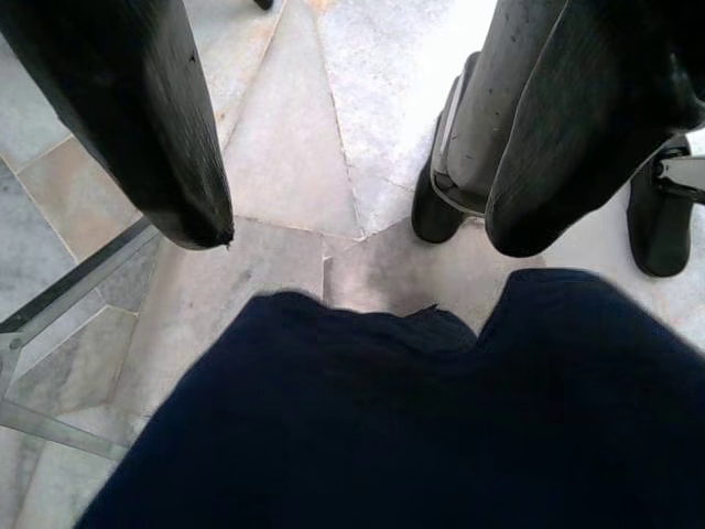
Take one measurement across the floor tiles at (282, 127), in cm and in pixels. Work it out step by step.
Real size ≈ 15.1 cm
Edge pixels: (230, 139), (336, 116)
Size in the image = √((336 - 230)² + (139 - 116)²) = 108 px
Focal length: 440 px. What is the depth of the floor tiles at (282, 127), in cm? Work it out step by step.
Distance from the camera = focal length · real size / size in the image = 440 · 15.1 / 108 = 61.5 cm
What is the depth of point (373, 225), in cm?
59.9
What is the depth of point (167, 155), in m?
0.066
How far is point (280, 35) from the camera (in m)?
0.616
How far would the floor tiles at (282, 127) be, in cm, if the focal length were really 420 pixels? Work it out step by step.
Distance from the camera = focal length · real size / size in the image = 420 · 15.1 / 108 = 58.7 cm
